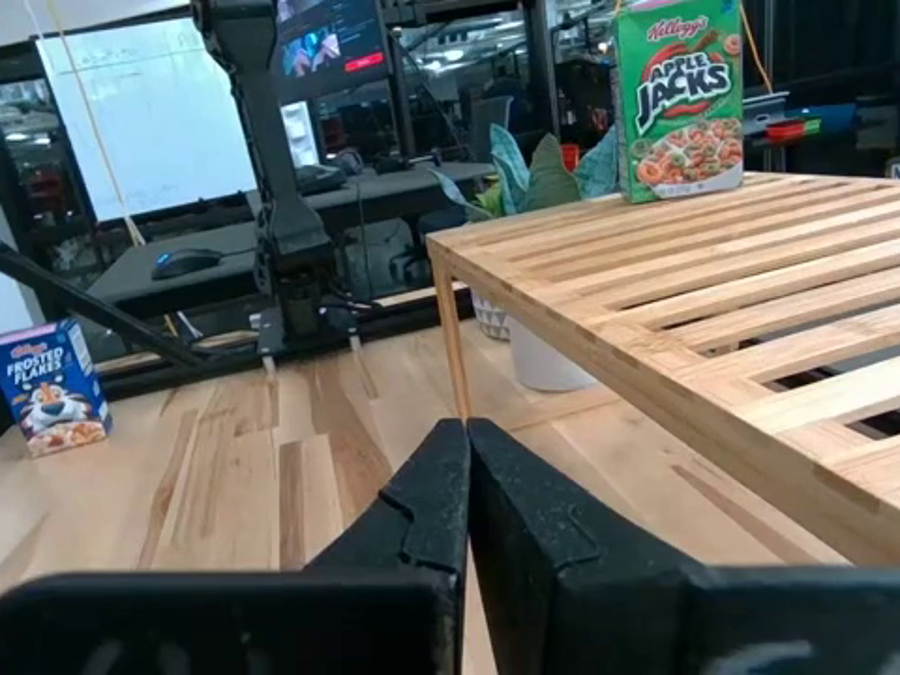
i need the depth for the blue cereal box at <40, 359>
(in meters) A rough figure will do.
0.58 meters

